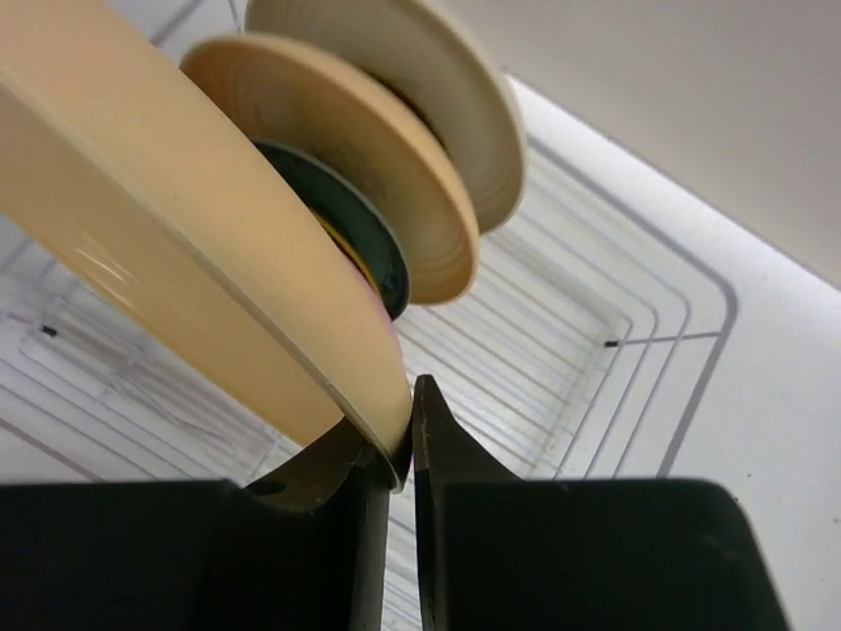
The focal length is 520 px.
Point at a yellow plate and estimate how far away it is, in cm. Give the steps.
Pixel: (291, 92)
Endpoints: (241, 35), (476, 270)
Apparent size = sqrt((476 - 241)^2 + (270 - 35)^2) = 332 px
Physical size ≈ 15.4 cm
Distance from the camera = focal length * physical size / apparent size = 520 * 15.4 / 332 = 24.1 cm
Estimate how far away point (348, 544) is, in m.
0.054
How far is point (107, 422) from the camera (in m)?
0.342
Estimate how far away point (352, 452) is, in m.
0.090
